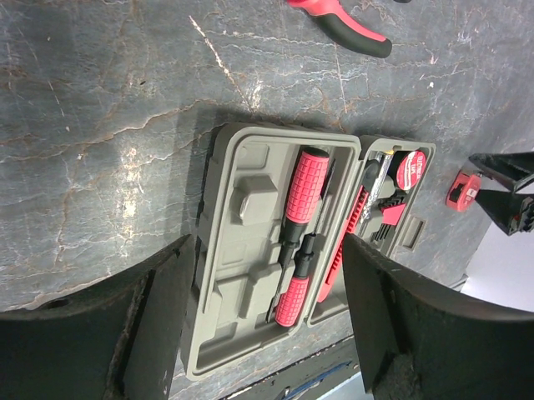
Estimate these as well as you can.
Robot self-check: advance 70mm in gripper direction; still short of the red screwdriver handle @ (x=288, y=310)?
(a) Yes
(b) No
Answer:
(b)
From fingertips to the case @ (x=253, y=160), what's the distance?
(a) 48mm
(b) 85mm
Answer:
(b)
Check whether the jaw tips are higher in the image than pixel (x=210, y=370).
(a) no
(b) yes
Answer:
(b)
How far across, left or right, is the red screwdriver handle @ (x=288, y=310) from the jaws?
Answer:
17mm right
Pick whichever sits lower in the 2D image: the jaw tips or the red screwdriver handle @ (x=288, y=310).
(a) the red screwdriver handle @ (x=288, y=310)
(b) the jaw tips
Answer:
(a)
